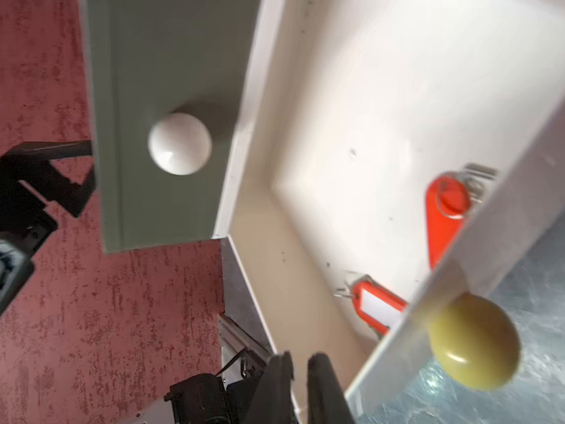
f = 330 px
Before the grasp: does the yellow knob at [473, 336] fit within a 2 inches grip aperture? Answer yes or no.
Yes
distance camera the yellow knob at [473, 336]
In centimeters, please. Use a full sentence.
The distance from the camera to the yellow knob at [473, 336] is 11.2 centimeters.
